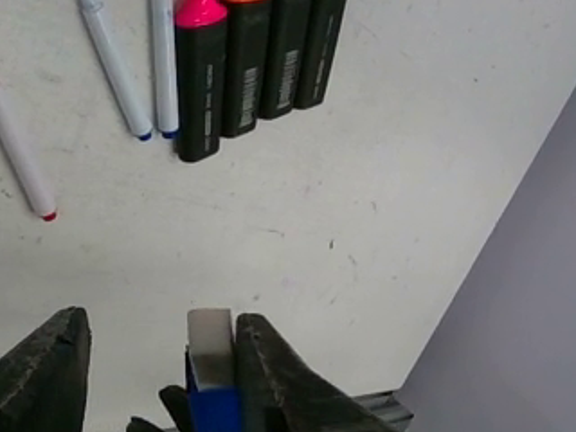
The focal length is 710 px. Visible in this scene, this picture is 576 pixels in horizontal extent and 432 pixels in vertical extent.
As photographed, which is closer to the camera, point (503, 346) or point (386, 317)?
point (386, 317)

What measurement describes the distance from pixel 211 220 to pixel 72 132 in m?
0.12

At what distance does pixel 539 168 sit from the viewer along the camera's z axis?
759 mm

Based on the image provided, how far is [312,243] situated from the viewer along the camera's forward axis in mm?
498

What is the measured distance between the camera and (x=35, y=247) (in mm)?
319

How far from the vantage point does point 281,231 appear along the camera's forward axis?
0.47m

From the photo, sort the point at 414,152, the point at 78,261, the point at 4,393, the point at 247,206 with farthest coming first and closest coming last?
1. the point at 414,152
2. the point at 247,206
3. the point at 78,261
4. the point at 4,393

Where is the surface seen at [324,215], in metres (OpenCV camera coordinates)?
(0.024, 0.000, 0.493)

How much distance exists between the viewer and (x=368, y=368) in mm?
686

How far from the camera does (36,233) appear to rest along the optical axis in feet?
1.04

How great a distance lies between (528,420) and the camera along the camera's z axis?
748 millimetres

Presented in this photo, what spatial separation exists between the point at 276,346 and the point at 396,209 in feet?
1.49

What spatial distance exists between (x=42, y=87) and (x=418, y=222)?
0.39m

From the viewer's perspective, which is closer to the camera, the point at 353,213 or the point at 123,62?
the point at 123,62

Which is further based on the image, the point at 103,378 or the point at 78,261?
the point at 103,378

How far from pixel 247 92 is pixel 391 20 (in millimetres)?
130

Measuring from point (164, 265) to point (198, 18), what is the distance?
0.475ft

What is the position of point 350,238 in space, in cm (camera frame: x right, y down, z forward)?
(4.5, 1.7, 53.4)

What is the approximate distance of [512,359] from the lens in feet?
2.50

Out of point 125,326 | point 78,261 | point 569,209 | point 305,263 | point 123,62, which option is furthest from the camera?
point 569,209

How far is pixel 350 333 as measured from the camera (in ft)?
2.02

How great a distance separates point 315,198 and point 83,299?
0.18 meters

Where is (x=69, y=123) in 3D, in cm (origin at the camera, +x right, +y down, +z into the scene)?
(-9.6, -4.1, 30.2)
